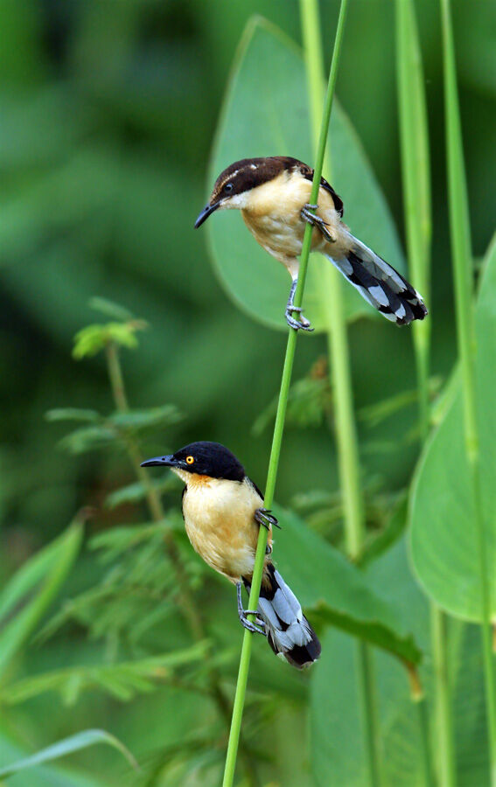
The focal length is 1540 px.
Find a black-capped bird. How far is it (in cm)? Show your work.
Position in the image: (284, 233)
Edge pixels: (227, 168), (422, 318)
Span in pixels = sqrt((422 - 227)**2 + (318 - 168)**2) = 246 px
Physical span ~ 17.0 cm
Distance from the camera = focal length * physical span / span in pixels = 1540 * 17.0 / 246 = 106.4 cm
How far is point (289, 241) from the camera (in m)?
1.050
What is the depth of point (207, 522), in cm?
104.8
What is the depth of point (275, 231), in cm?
103.6
